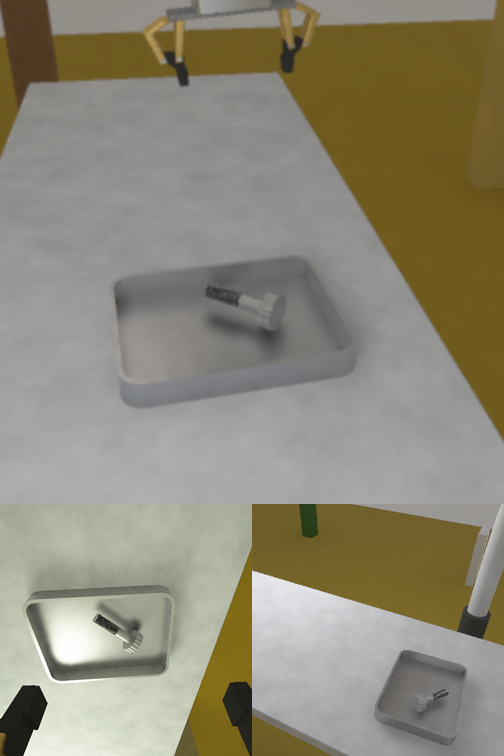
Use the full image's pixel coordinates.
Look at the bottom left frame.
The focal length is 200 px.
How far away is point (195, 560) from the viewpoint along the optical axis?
0.289 metres

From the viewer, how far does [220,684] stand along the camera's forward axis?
1687mm

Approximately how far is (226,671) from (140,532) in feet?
5.278

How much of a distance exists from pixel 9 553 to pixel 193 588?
264 millimetres

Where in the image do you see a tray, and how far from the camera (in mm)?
(92,645), 370 mm

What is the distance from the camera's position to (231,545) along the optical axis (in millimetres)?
277

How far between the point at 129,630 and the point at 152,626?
1.53 inches

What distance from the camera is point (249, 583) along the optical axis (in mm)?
1153

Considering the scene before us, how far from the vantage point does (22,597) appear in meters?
0.314

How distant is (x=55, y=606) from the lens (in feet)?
1.052

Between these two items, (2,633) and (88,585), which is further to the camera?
(2,633)

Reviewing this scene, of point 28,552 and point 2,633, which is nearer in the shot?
point 28,552

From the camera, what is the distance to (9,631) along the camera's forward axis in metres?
0.349

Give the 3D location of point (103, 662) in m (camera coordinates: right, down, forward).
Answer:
(-0.043, 0.064, 0.397)

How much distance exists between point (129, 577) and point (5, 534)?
16.7 cm

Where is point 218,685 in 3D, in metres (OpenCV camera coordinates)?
(0.784, 0.471, 1.690)

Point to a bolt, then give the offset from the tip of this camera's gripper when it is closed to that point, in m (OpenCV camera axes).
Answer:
[129,639], offset (0.001, -0.017, 0.224)

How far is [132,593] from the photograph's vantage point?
28.8 centimetres
